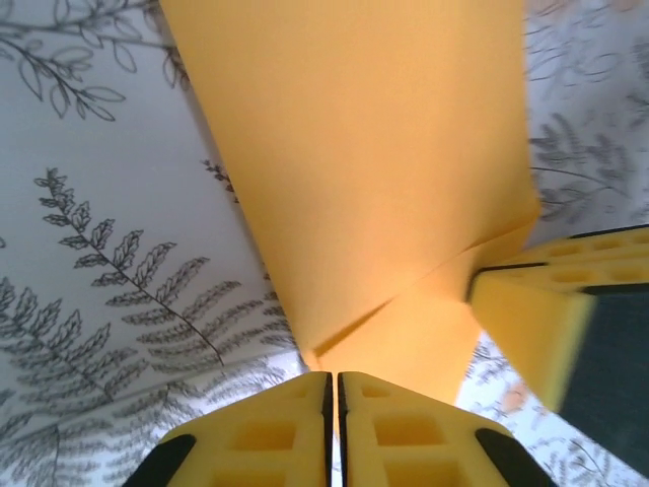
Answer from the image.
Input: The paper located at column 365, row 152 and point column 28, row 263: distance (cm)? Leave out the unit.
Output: 7.6
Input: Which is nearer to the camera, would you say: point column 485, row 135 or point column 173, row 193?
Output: point column 173, row 193
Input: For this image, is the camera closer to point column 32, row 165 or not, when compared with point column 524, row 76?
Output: yes
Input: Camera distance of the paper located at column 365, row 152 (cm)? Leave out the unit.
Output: 10.1
